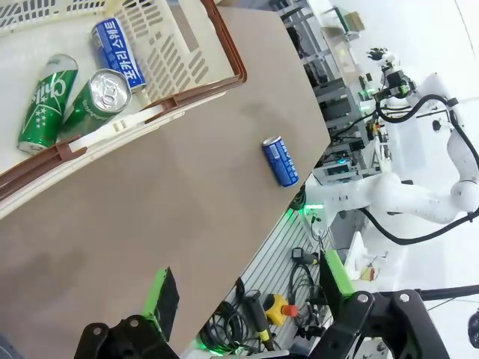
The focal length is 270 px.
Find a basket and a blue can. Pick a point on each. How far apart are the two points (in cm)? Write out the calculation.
Basket: at (187, 60), depth: about 34.4 cm
Blue can: at (281, 161), depth: about 69.4 cm
Difference across the image: about 21.0 cm
Depth difference = 69.4 - 34.4 = 35.0 cm
Straight-line distance = sqrt(difference across the image^2 + depth difference^2) = sqrt(21.0^2 + 35.0^2) = 40.8 cm
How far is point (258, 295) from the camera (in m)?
0.75
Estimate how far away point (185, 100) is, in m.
0.24
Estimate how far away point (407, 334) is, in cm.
7.4
